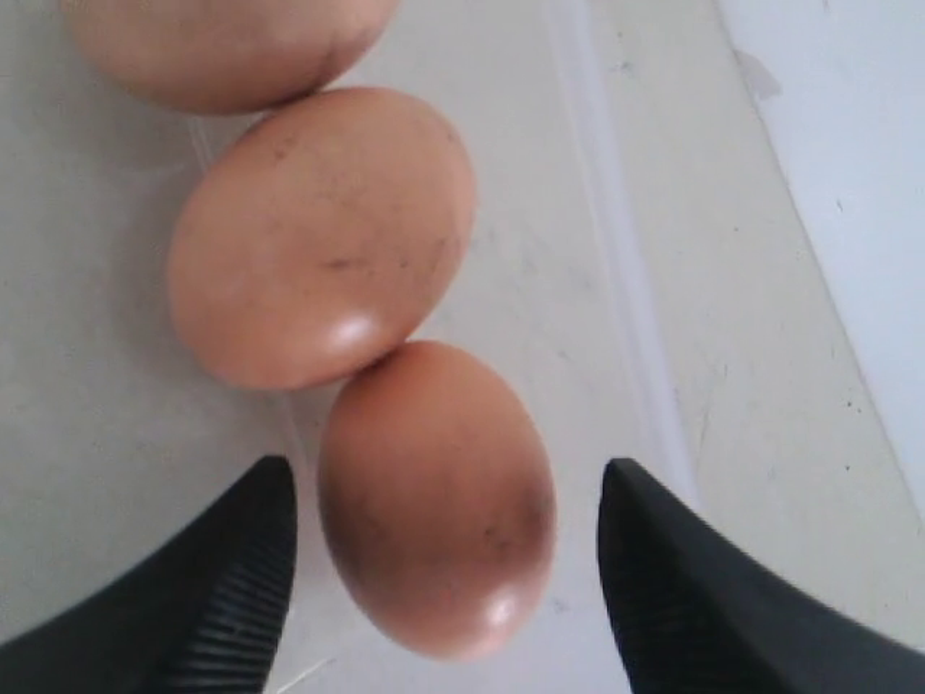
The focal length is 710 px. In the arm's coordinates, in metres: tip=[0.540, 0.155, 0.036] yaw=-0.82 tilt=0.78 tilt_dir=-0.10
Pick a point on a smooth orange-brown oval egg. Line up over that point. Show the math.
Smooth orange-brown oval egg: at (435, 499)
Spot straight below the gripper: (457, 506)
Gap right in the image ~ -0.010 m
Gap up in the image ~ 0.002 m
Image right, in the arm's axes = (cos(yaw), sin(yaw)) = (cos(-0.82), sin(-0.82)) = (0.682, -0.731)
Image up, in the arm's axes = (-sin(yaw), cos(yaw)) = (0.731, 0.682)
Move = gap right * image right + gap up * image up = -0.010 * (0.682, -0.731) + 0.002 * (0.731, 0.682) = (-0.005, 0.009) m
New position = tip + move = (0.540, 0.155) + (-0.005, 0.009) = (0.535, 0.164) m
Length of the move = sqrt((-0.005)**2 + 0.009**2) = 0.010 m
Lined up to begin with (within 0.02 m)? 0.010 < 0.02, so yes
